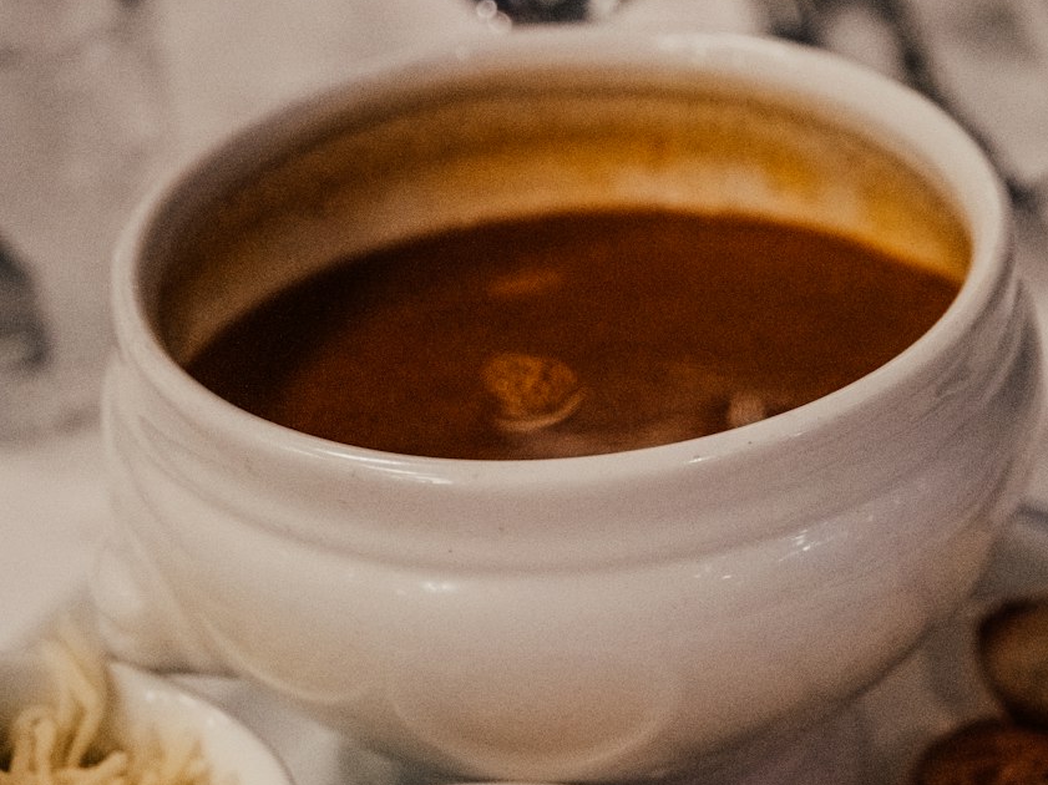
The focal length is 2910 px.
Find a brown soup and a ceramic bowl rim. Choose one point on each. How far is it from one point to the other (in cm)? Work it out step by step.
Brown soup: pixel (575, 333), depth ≈ 44.1 cm
Ceramic bowl rim: pixel (583, 56), depth ≈ 46.7 cm
Gap across the image ≈ 4.7 cm
Depth gap = 46.7 - 44.1 = 2.6 cm
Total distance = sqrt(gap across the image^2 + depth gap^2) = sqrt(4.7^2 + 2.6^2) = 5.4 cm
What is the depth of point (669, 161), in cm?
47.3
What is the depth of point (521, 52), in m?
0.465
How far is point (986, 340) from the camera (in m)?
0.393
